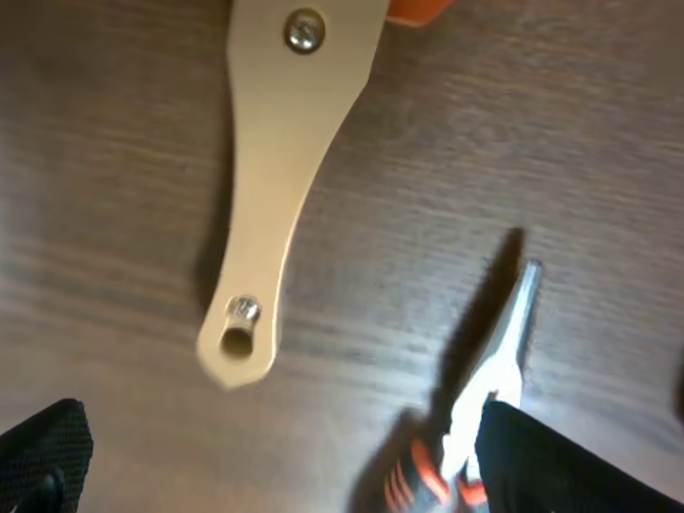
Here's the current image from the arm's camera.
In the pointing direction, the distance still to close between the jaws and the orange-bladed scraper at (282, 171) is 4.7 cm.
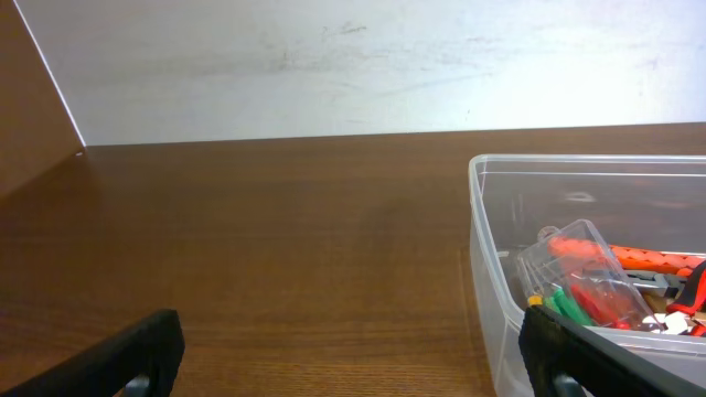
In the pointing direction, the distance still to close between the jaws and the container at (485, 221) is 14.8 cm.
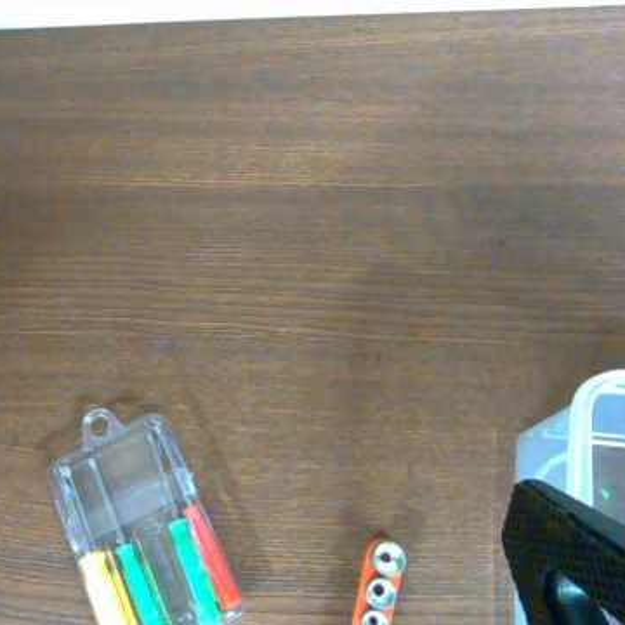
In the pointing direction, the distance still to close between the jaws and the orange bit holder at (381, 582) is 12.4 cm.
